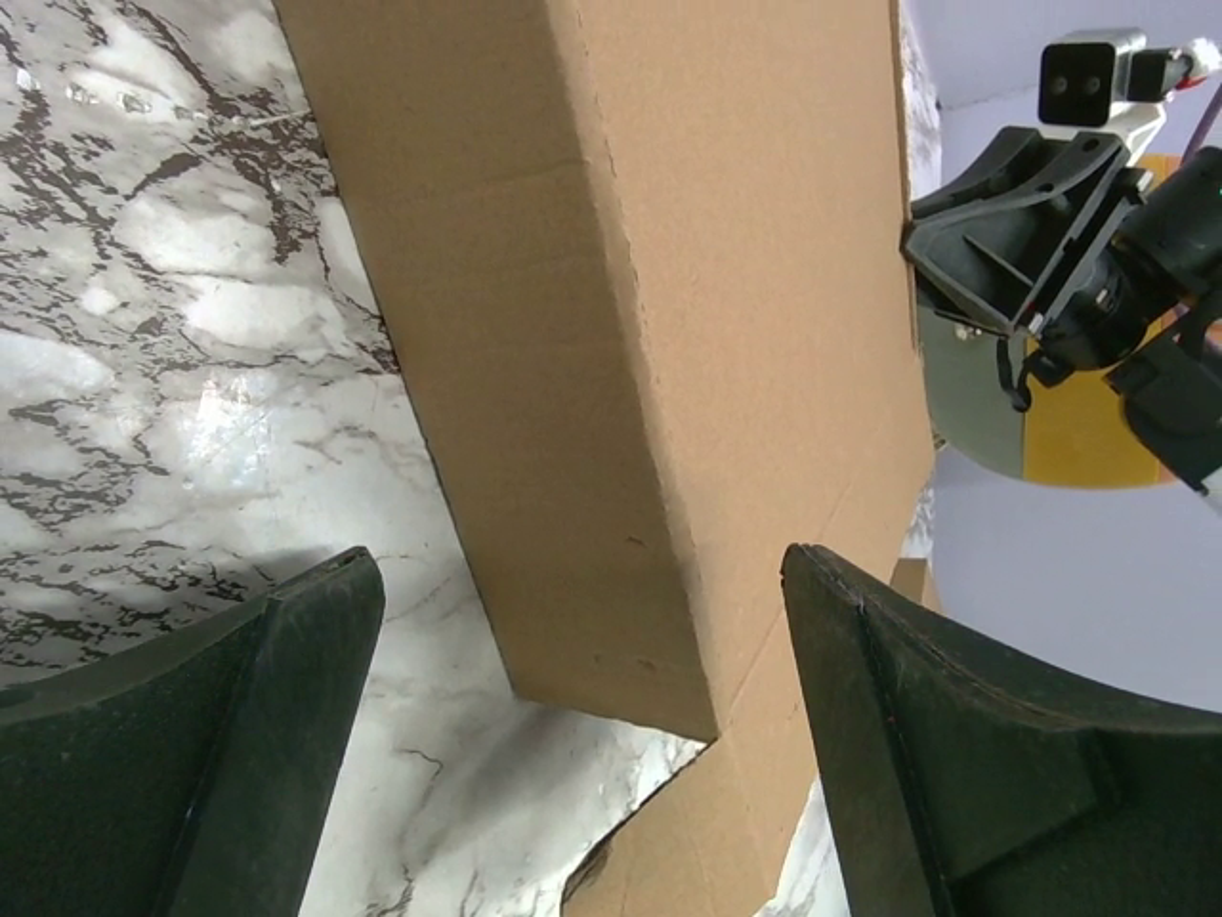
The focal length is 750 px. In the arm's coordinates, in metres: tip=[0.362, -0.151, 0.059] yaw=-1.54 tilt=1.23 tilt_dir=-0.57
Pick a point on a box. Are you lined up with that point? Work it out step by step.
Box: pixel (625, 209)
Spot straight below the gripper: (415, 551)
Error right in the picture: about -0.012 m (measured parallel to the ground, though from here the point appears right of the landing spot)
Error up in the picture: about 0.063 m
Picture right, in the arm's axes = (cos(yaw), sin(yaw)) = (cos(-1.54), sin(-1.54)) = (0.031, -1.000)
Picture up, in the arm's axes = (-sin(yaw), cos(yaw)) = (1.000, 0.031)
Move = error right * picture right + error up * picture up = -0.012 * (0.031, -1.000) + 0.063 * (1.000, 0.031) = (0.063, 0.014) m
Goal = tip + move = (0.362, -0.151) + (0.063, 0.014) = (0.425, -0.137) m
Length of the move = sqrt(0.063^2 + 0.014^2) = 0.065 m
Lined up (within 0.02 m)? 0.065 >= 0.02, so no
